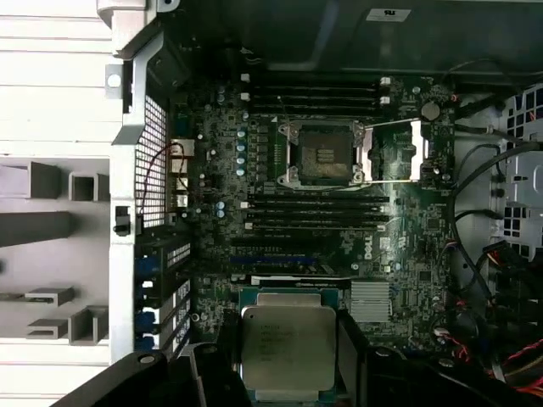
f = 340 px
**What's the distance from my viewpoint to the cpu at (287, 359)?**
roughly 5.9 inches

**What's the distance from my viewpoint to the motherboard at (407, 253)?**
roughly 14.7 inches

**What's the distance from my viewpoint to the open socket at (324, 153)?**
roughly 14.5 inches

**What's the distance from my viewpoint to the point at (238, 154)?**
roughly 14.6 inches

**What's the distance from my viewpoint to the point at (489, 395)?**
roughly 3.5 inches

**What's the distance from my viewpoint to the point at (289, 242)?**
roughly 14.6 inches

